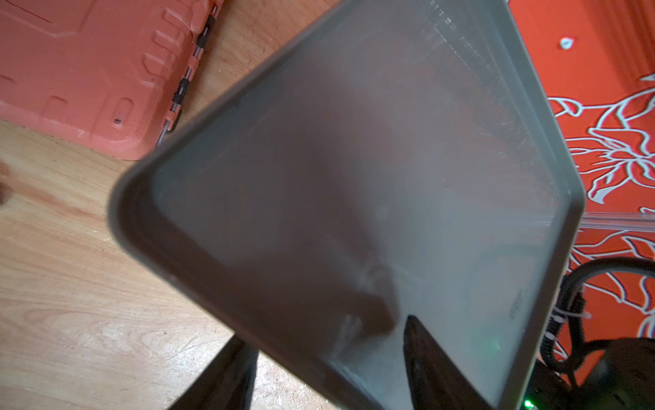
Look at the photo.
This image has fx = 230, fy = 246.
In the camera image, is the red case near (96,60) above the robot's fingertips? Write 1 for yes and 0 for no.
1
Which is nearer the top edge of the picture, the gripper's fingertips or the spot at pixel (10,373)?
the gripper's fingertips
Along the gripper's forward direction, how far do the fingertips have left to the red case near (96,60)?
13.4 centimeters
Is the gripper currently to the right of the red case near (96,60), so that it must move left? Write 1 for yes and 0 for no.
1
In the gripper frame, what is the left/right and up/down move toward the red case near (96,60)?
17.5 centimeters to the left; 9.7 centimeters up
